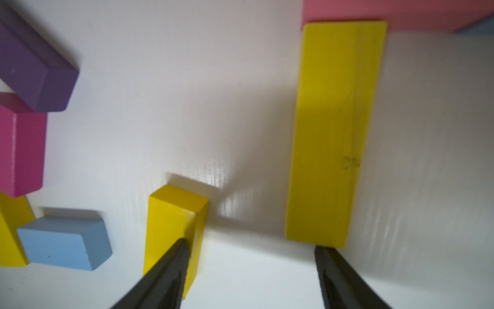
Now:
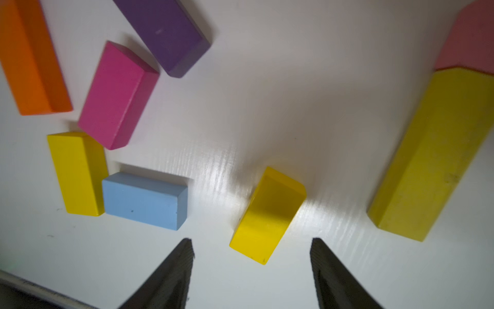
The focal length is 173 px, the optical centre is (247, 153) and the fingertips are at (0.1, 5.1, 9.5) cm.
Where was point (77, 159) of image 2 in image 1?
out of view
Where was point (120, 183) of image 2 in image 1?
[32, 229]
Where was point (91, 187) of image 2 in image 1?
[11, 238]
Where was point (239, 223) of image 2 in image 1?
[145, 252]
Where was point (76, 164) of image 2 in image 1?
out of view
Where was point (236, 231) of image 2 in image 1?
[145, 262]
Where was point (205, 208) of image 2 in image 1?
[125, 239]
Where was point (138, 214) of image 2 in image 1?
[56, 259]
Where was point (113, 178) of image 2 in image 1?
[29, 225]
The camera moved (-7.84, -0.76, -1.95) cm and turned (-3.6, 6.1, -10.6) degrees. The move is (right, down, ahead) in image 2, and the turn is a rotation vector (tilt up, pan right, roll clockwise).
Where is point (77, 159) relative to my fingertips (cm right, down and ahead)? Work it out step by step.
In image 1: out of view, so can't triangulate
Estimated depth ≈ 12.9 cm
Right of the camera = (x - centre x) · depth / focal length = (77 - 247) · 12.9 / 173 = -12.7 cm
Down from the camera = (y - centre y) · depth / focal length = (159 - 153) · 12.9 / 173 = 0.4 cm
Offset = (right, down, depth) - fingertips = (-12.7, 0.4, 12.9) - (0.1, 5.1, 9.5) = (-12.8, -4.7, 3.4) cm
Would the fingertips close on that exact spot? no
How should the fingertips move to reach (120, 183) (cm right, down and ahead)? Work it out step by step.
In image 1: (32, 229)
Lens distortion: small
Without the rotation = (32, 229) rotated by (3.6, -6.1, 10.6) degrees = (-28, 180)
Parallax in x = -28 - 120 = -148 px
Pixels from centre = -28 - 247 = -275 px
Depth = (focal length · move right - pixels from centre · move ahead) / parallax = (173 · (-7.84) - (-275) · (-1.95)) / (-148) = (-1356.32 - 536.25) / (-148) = -1892.57 / (-148) = 12.8 cm
Right of the camera = (x - centre x) · depth / focal length = (120 - 247) · 12.8 / 173 = -9.4 cm
Down from the camera = (y - centre y) · depth / focal length = (183 - 153) · 12.8 / 173 = 2.2 cm
Offset = (right, down, depth) - fingertips = (-9.4, 2.2, 12.8) - (0.1, 5.1, 9.5) = (-9.5, -2.9, 3.3) cm
Would the fingertips close on that exact spot? no
